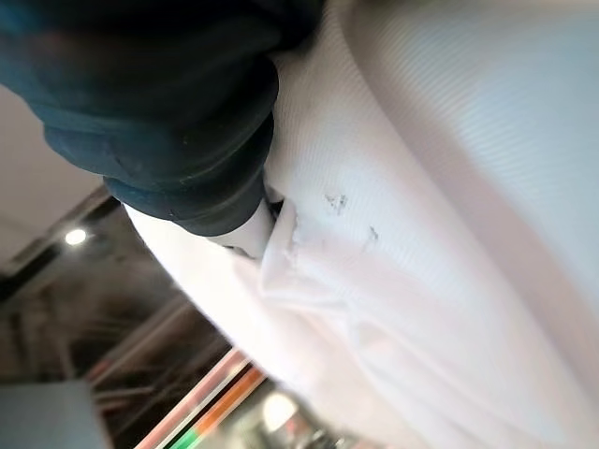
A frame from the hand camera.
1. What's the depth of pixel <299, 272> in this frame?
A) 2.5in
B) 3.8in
B)
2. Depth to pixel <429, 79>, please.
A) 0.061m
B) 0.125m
A)
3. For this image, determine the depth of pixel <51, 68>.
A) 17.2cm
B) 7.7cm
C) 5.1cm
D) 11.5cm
C)
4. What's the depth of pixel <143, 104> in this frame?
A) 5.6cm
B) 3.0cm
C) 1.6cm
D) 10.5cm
A)
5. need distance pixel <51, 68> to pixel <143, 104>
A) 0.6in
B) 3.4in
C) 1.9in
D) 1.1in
A)
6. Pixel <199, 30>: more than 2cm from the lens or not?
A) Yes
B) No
A)
